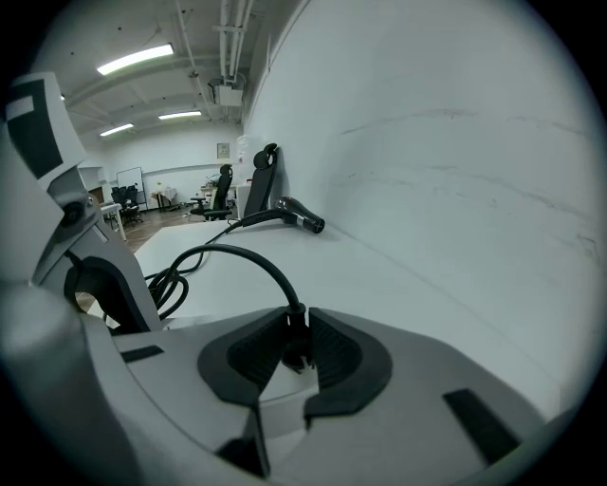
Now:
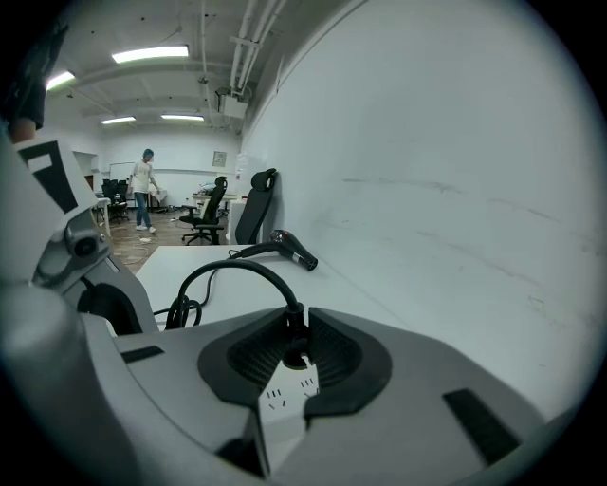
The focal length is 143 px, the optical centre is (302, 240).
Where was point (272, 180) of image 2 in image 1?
[274, 157]
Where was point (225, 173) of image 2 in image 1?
[230, 162]
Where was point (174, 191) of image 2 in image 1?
[184, 188]
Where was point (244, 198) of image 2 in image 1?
[249, 181]
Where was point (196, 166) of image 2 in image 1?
[201, 161]
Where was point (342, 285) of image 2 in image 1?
[354, 245]
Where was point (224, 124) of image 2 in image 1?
[222, 115]
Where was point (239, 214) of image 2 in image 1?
[246, 196]
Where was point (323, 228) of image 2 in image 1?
[329, 190]
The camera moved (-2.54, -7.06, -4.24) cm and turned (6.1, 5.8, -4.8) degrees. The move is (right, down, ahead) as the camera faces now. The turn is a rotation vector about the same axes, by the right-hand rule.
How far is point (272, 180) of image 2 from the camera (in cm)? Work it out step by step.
Match in image 1: (274, 157)
Lens distortion: too large to triangulate
Depth by eye ≈ 100.7 cm
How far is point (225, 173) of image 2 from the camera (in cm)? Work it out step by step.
Match in image 1: (230, 162)
Lens distortion: too large to triangulate
Depth by eye ≈ 402.9 cm
